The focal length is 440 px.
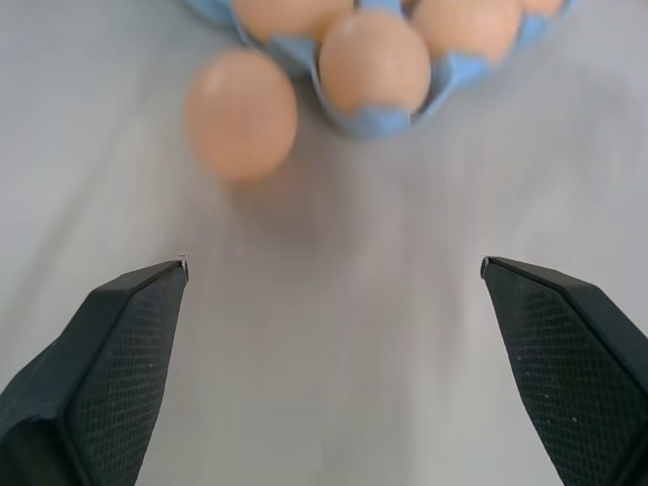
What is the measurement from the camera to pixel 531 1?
0.185 meters

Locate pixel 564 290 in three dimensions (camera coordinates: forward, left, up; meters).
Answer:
(0.075, -0.041, -0.008)

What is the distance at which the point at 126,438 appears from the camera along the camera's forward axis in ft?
0.224

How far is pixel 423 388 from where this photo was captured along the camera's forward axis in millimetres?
132

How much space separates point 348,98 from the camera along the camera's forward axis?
15.0 centimetres

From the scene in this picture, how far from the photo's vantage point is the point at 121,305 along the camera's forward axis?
6.9cm

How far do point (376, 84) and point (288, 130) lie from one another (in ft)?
0.109

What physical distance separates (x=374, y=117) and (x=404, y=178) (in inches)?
1.23

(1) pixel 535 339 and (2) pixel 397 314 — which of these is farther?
(2) pixel 397 314

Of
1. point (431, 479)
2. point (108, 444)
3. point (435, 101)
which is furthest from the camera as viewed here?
point (435, 101)

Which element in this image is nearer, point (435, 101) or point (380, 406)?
point (380, 406)

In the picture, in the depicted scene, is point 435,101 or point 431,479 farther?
point 435,101

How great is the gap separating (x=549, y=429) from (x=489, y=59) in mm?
141

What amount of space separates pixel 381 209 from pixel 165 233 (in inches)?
3.04

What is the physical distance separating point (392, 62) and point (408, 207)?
0.052 metres

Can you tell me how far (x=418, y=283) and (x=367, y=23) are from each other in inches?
3.51

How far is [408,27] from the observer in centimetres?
15.4

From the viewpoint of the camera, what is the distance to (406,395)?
131 millimetres

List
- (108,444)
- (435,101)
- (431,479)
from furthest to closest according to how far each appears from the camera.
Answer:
(435,101)
(431,479)
(108,444)

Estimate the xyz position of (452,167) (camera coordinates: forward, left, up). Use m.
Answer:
(0.179, -0.052, 0.031)

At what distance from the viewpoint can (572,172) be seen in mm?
185

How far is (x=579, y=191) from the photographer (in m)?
0.180

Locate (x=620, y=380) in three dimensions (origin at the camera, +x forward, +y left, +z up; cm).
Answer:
(6.1, -4.1, -1.9)
